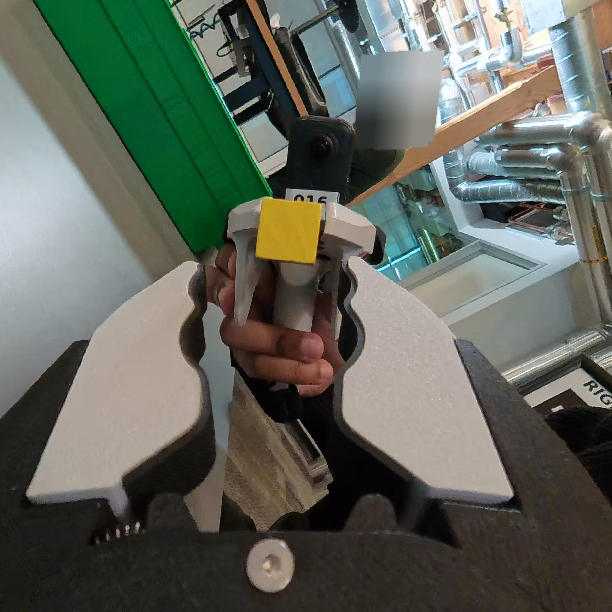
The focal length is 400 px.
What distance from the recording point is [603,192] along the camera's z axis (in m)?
2.40

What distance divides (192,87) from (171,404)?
35.7cm

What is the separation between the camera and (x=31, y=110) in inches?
8.96

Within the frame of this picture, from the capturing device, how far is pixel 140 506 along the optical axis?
65 millimetres

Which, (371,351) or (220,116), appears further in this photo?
(220,116)

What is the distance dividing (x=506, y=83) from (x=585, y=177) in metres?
1.61

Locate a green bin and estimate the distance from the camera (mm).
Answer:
(152, 87), 347 mm

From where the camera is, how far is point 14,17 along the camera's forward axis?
0.27 m

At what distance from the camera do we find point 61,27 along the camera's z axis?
32.7cm

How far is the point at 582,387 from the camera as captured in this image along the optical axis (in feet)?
2.62

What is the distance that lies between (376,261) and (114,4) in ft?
1.06

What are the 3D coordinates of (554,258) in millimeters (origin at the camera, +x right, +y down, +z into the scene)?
(1945, -387, 3303)

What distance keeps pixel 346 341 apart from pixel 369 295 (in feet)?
0.05

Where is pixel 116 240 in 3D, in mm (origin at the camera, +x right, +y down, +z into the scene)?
(-128, -44, 256)

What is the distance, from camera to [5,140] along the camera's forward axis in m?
0.19

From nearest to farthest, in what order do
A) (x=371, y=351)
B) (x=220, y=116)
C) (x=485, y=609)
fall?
(x=485, y=609) < (x=371, y=351) < (x=220, y=116)

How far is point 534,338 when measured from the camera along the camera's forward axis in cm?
328.8
